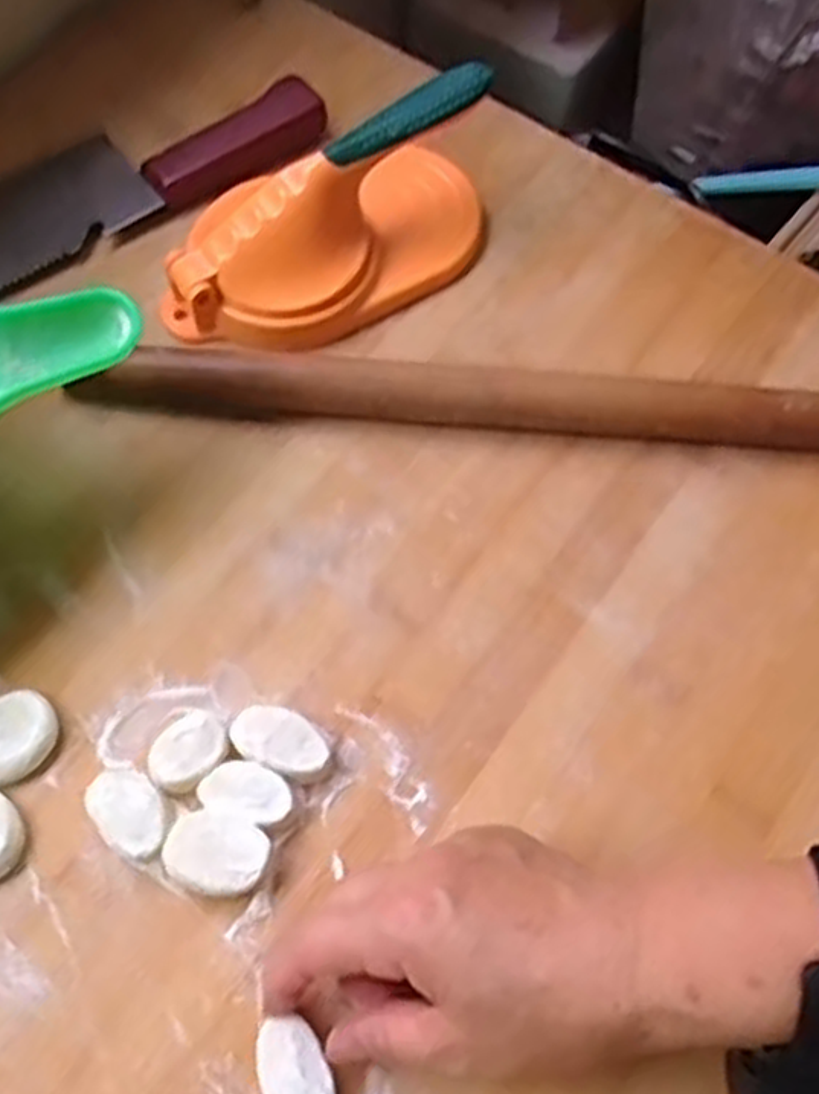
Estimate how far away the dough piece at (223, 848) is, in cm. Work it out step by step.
Opposite edges: (161, 854), (272, 854)
Real size ≈ 4.1 cm
Size in pixels = 272 - 161 = 111 px
Focal length ≈ 1080 px
Depth = focal length * real size / size in pixels = 1080 * 4.1 / 111 = 39.9 cm
